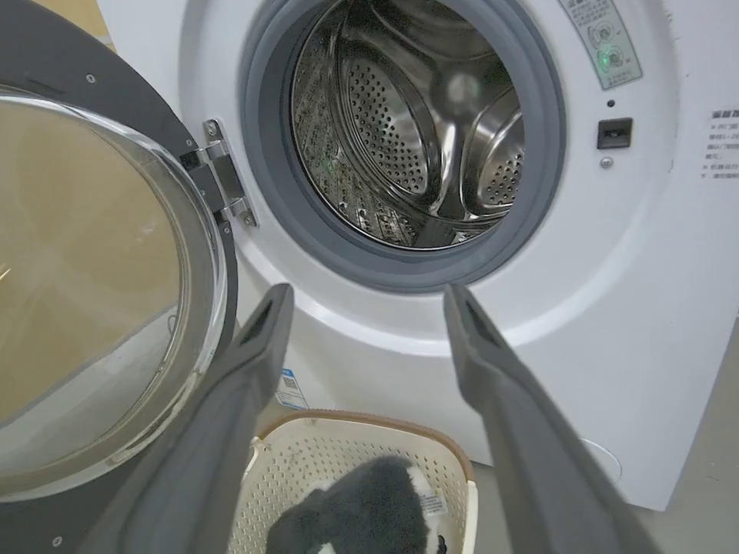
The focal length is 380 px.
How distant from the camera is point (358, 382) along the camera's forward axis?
56.8cm

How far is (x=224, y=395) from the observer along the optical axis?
0.242ft

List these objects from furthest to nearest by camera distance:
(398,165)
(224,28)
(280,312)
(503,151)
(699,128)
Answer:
(398,165)
(503,151)
(224,28)
(699,128)
(280,312)

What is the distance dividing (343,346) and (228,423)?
0.47 meters

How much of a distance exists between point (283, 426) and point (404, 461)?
0.18 meters

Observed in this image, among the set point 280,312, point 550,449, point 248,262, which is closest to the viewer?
point 550,449

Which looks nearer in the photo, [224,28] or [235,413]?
[235,413]

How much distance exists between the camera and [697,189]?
25.7 cm

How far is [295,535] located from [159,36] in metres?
0.59

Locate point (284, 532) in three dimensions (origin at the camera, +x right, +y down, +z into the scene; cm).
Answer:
(-10.3, 31.1, 44.6)

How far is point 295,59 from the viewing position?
39.8cm

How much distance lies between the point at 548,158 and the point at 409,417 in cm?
40.5

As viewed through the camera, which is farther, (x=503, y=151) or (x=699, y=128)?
(x=503, y=151)

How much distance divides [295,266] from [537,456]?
0.47 m

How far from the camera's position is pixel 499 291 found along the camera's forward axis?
39.4 centimetres

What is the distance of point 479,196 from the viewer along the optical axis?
71.5cm

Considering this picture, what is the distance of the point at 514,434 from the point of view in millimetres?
68

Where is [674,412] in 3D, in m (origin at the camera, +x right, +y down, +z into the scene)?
(0.297, 0.132, 0.360)

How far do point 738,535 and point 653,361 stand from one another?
30.6cm

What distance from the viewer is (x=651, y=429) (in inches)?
15.10

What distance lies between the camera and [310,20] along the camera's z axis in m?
0.35

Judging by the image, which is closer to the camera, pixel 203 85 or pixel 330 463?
pixel 203 85

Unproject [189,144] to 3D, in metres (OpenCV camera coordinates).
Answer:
(-0.199, -0.147, 0.406)
